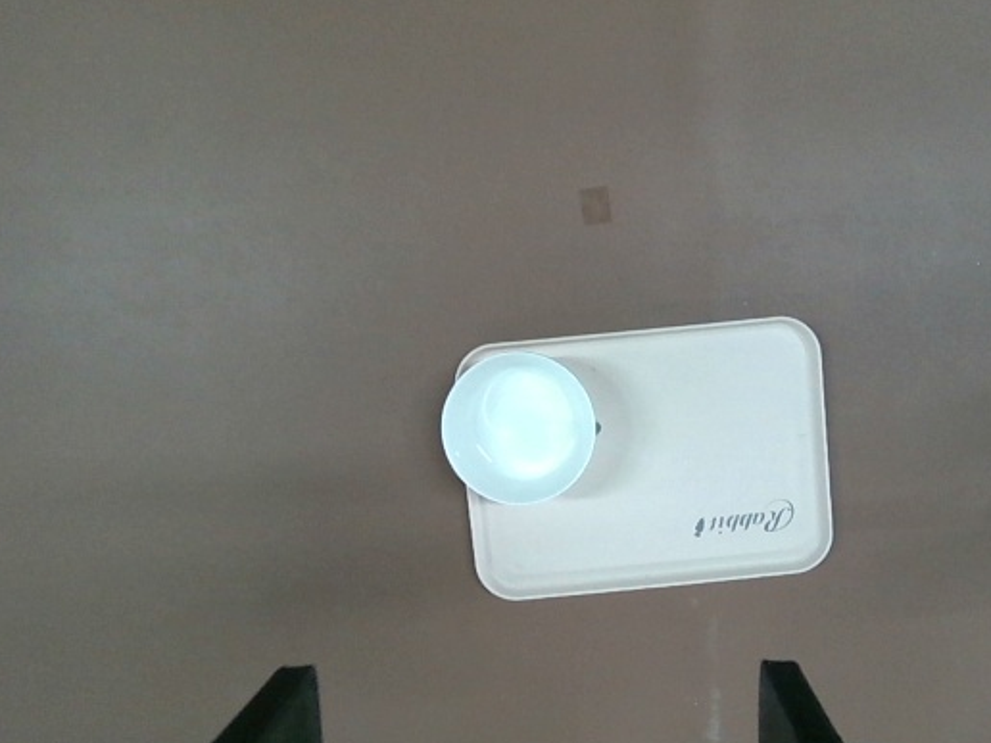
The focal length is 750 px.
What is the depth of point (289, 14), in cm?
59.8
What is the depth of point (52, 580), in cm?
63.9
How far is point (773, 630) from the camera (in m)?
0.648
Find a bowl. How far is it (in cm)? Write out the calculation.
Location: (517, 411)
Endpoints: (442, 428), (596, 428)
Span in the image = 596 − 442 = 154 px
Physical span ≈ 11.9 cm
Distance = focal length × physical span ÷ span in the image = 750 × 11.9 ÷ 154 = 58.0 cm
